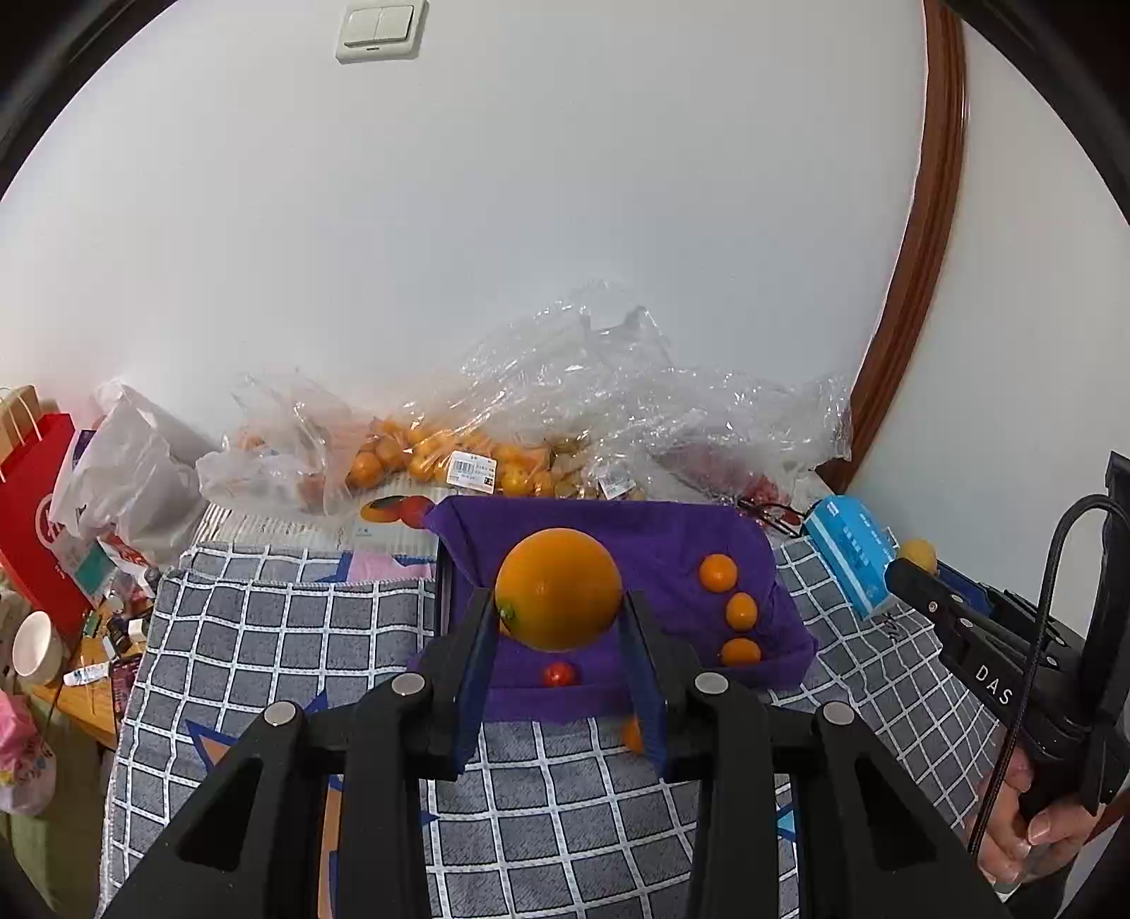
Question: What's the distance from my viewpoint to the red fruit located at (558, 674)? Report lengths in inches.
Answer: 11.9

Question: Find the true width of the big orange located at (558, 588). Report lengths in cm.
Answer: 3.3

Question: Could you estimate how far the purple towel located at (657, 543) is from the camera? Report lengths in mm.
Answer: 448

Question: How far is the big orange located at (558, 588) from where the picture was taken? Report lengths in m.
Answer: 0.105

